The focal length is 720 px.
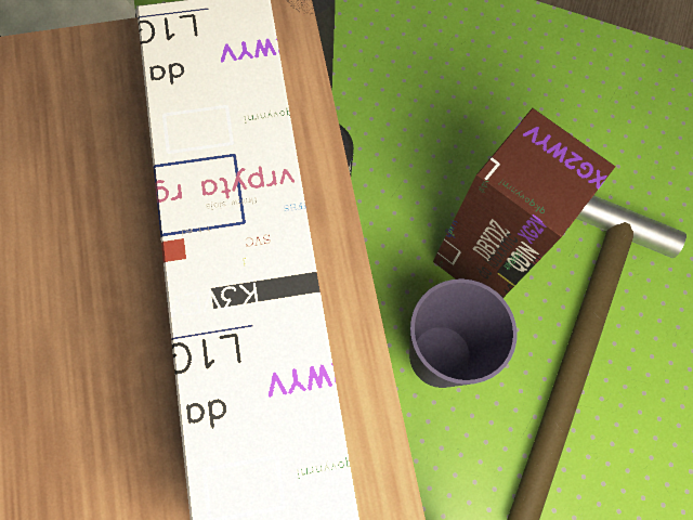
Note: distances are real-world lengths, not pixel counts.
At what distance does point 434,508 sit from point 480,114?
386 mm

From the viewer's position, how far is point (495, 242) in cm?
56.1

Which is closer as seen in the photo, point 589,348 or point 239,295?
point 239,295

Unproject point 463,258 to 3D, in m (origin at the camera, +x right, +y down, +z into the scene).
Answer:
(0.102, -0.001, 0.628)

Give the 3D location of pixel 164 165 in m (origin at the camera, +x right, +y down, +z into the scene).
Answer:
(-0.059, -0.031, 0.234)

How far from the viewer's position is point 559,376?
64.0 centimetres

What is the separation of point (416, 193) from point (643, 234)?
217mm

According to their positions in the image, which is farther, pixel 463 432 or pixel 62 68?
pixel 463 432

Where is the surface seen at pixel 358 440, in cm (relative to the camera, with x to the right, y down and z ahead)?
(0.4, 6.2, 25.0)

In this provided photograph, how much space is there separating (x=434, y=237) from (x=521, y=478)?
231 millimetres

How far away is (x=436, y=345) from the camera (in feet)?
2.159

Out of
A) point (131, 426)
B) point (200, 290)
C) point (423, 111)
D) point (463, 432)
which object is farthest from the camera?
point (423, 111)

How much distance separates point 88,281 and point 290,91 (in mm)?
108

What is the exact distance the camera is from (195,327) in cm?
21.8

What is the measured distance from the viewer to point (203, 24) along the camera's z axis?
0.825 feet

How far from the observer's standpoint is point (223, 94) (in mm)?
243

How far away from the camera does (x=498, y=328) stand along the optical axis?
58.5 centimetres

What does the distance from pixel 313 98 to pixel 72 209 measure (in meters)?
0.103

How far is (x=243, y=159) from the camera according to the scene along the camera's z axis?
0.236 metres

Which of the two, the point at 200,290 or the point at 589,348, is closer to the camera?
the point at 200,290

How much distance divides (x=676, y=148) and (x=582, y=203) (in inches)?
12.04

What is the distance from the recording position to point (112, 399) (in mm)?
251

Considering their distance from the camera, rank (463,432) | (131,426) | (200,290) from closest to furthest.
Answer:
(200,290) → (131,426) → (463,432)
